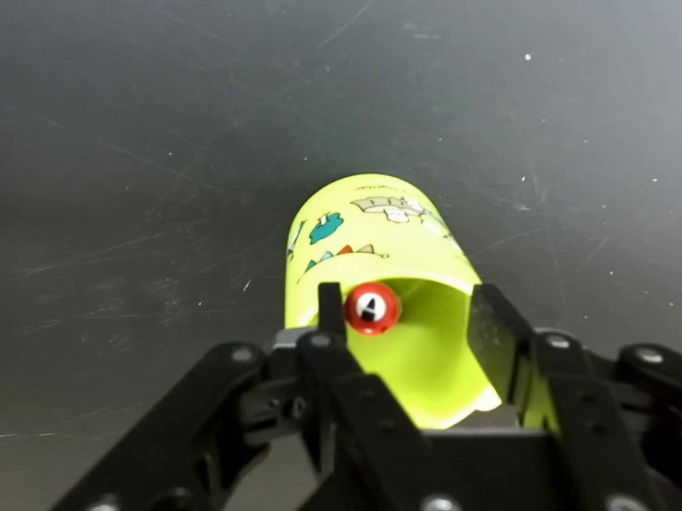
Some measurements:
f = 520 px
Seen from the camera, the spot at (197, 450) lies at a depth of 3.5 inches.
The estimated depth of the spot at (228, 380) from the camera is 4.2 inches.
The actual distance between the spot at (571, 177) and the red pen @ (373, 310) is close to 6.2 inches.
